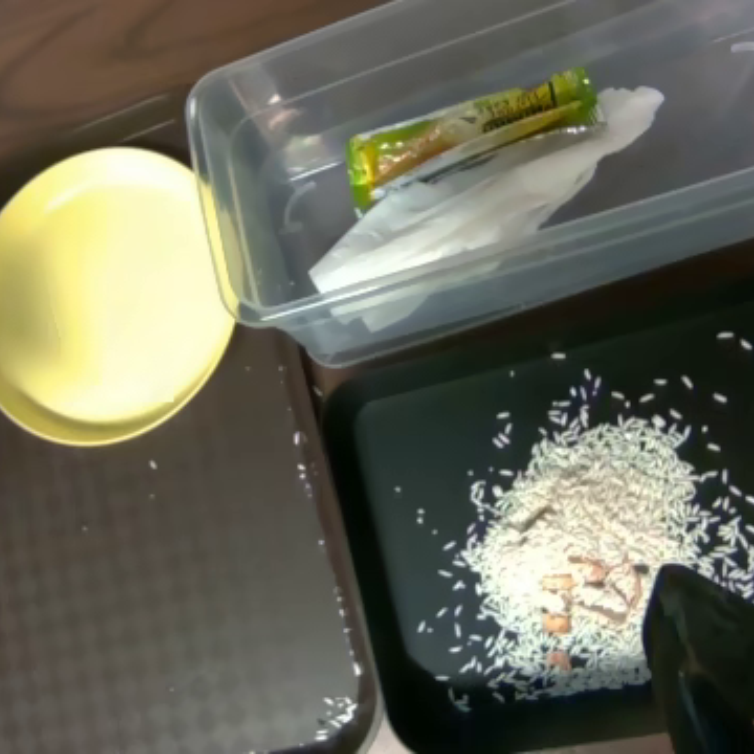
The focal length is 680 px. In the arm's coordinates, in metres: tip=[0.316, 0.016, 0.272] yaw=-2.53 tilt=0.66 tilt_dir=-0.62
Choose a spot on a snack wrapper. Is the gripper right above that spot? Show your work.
Snack wrapper: at (478, 126)
Going straight down, the gripper lands at: (434, 536)
Offset right in the image: about 0.032 m
Offset up in the image: about 0.215 m
Image right, in the arm's axes = (cos(yaw), sin(yaw)) = (cos(-2.53), sin(-2.53)) = (-0.819, -0.574)
Image up, in the arm's axes = (-sin(yaw), cos(yaw)) = (0.574, -0.819)
Move = offset right * image right + offset up * image up = 0.032 * (-0.819, -0.574) + 0.215 * (0.574, -0.819) = (0.097, -0.194) m
New position = tip + move = (0.316, 0.016) + (0.097, -0.194) = (0.413, -0.178) m
Length of the move = sqrt(0.097^2 + (-0.194)^2) = 0.217 m
Lined up (within 0.02 m)? 0.217 >= 0.02, so no
